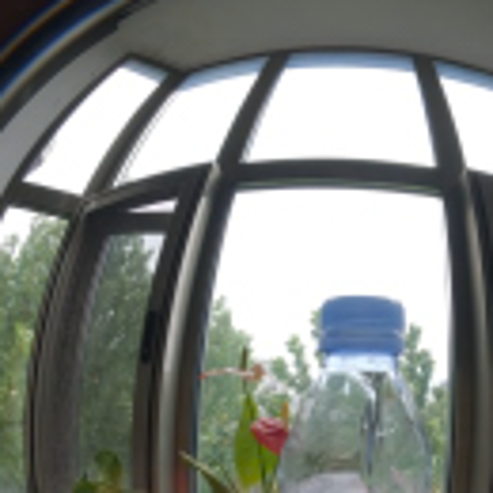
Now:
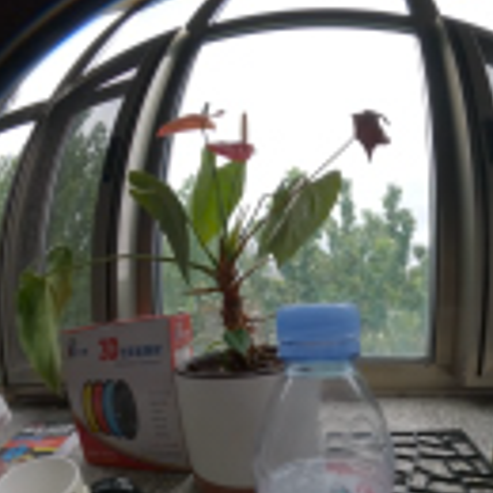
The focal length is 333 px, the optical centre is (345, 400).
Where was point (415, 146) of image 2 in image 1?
[435, 354]
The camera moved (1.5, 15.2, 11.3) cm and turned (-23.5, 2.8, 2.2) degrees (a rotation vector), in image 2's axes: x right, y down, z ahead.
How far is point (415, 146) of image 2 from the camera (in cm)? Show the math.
Same point in image 1: (435, 354)
Lens distortion: too large to triangulate
Estimated depth ≈ 57.6 cm
